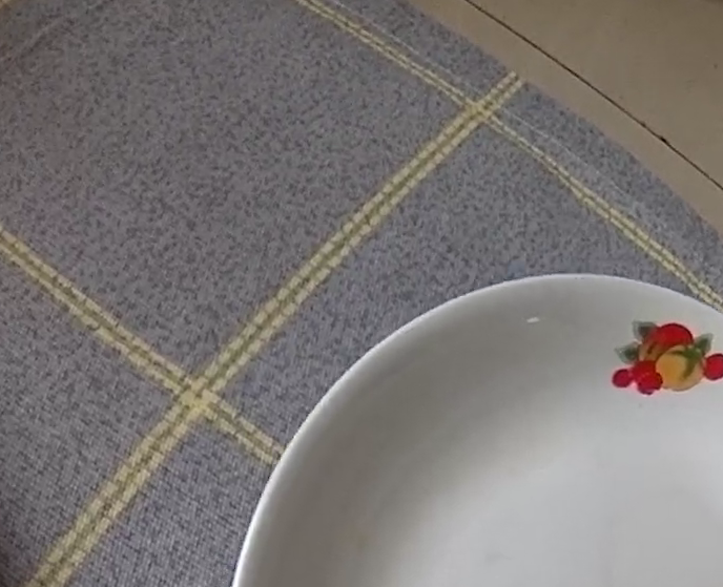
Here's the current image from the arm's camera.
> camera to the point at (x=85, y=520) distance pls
Its depth is about 17.6 cm.
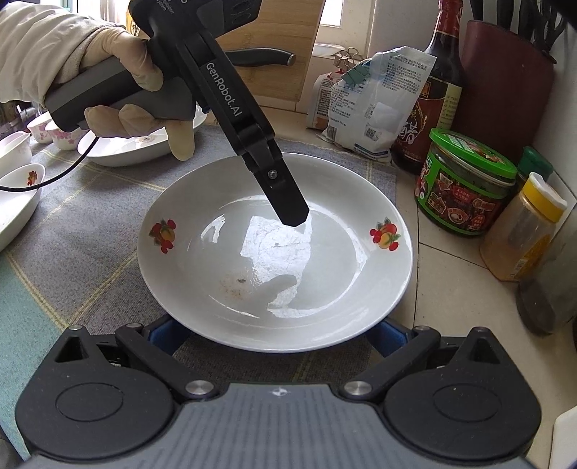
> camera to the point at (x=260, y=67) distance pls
Its depth is about 30.4 cm.
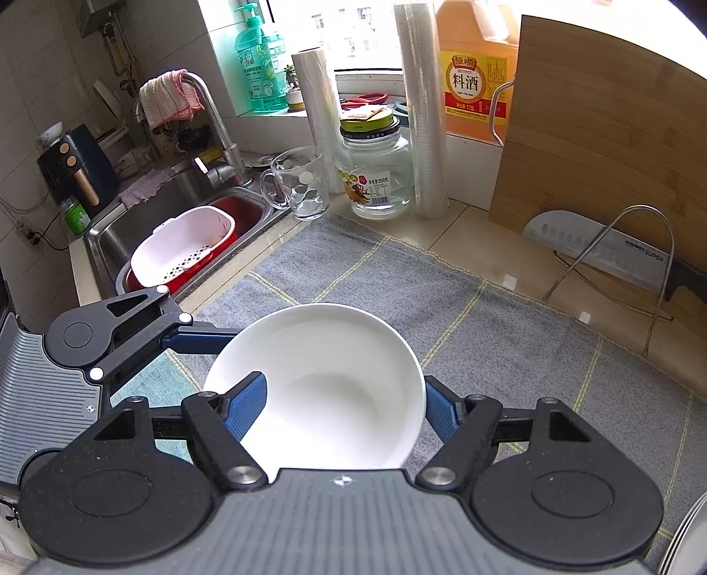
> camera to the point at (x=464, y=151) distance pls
Its depth is about 39.8 cm.
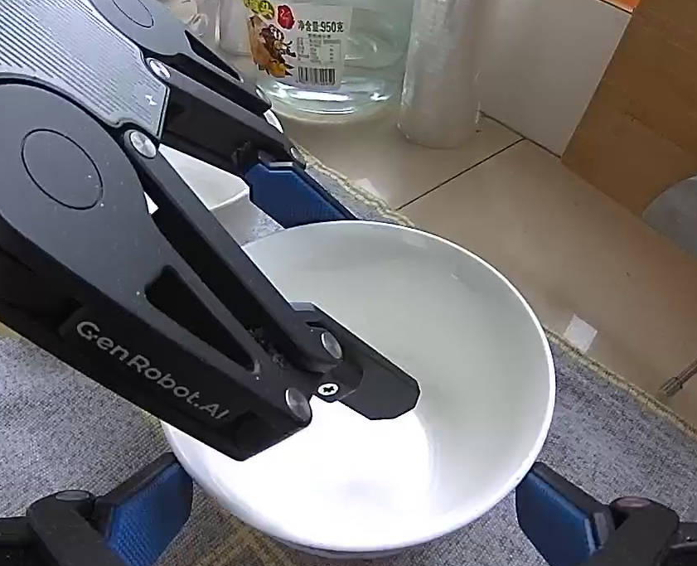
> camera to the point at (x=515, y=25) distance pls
Its depth is about 34.4 cm.
